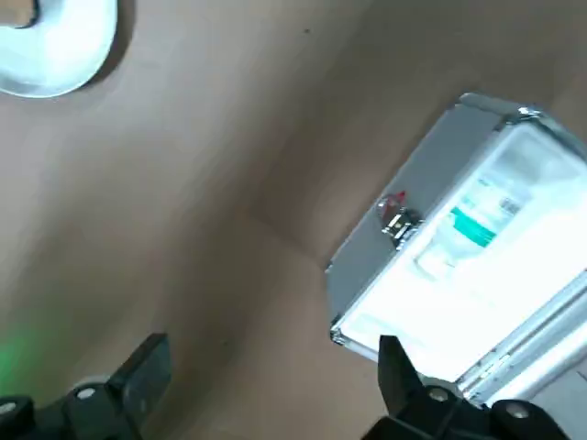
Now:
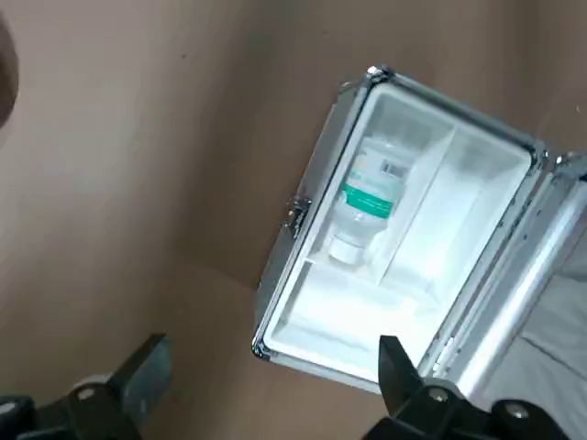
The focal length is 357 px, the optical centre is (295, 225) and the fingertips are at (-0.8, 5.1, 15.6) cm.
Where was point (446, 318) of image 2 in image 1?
[507, 338]
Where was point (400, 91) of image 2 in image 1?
[540, 131]
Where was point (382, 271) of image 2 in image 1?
[465, 290]
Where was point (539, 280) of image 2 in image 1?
out of view
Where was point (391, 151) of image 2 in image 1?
[512, 188]
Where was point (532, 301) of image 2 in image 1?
out of view
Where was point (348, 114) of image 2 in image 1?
[482, 144]
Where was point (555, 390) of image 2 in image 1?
out of view
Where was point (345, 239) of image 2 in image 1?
[439, 255]
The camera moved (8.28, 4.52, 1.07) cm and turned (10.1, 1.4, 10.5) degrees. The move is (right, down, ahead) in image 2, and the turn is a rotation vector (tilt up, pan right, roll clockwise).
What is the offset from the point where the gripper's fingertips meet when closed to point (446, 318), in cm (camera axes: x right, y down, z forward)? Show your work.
Match in image 1: (507, 338)
Lens distortion: small
Without the rotation = (507, 338) rotated by (-10.1, -1.4, -10.5) degrees = (532, 366)
Shift in x = 532 − 446 = 86 px
Pixels from centre = 532 − 295 = 237 px
Depth = (focal length × move right − pixels from centre × move ahead) ÷ shift = (357 × 8.28 − 237 × 1.07) ÷ 86 = (2955.96 − 253.59) ÷ 86 = 2702.37 ÷ 86 = 31.4 cm
Right of the camera = (x − centre x) × depth ÷ focal length = (446 − 295) × 31.4 ÷ 357 = 13.3 cm
Down from the camera = (y − centre y) × depth ÷ focal length = (318 − 225) × 31.4 ÷ 357 = 8.2 cm
Offset = (right, down, depth) − fingertips = (13.3, 8.2, 31.4) − (-0.8, 5.1, 15.6) = (14.1, 3.1, 15.8) cm
Is that point where the fingertips would close? no
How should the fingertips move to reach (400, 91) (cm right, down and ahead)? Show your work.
Match in image 1: (540, 131)
Lens distortion: small
Without the rotation = (540, 131) rotated by (-10.1, -1.4, -10.5) degrees = (504, 157)
Shift in x = 504 − 400 = 104 px
Pixels from centre = 504 − 295 = 209 px
Depth = (focal length × move right − pixels from centre × move ahead) ÷ shift = (357 × 8.28 − 209 × 1.07) ÷ 104 = (2955.96 − 223.63) ÷ 104 = 2732.33 ÷ 104 = 26.3 cm
Right of the camera = (x − centre x) × depth ÷ focal length = (400 − 295) × 26.3 ÷ 357 = 7.7 cm
Down from the camera = (y − centre y) × depth ÷ focal length = (91 − 225) × 26.3 ÷ 357 = -9.9 cm
Offset = (right, down, depth) − fingertips = (7.7, -9.9, 26.3) − (-0.8, 5.1, 15.6) = (8.5, -15.0, 10.7) cm
Is that point where the fingertips would close? no
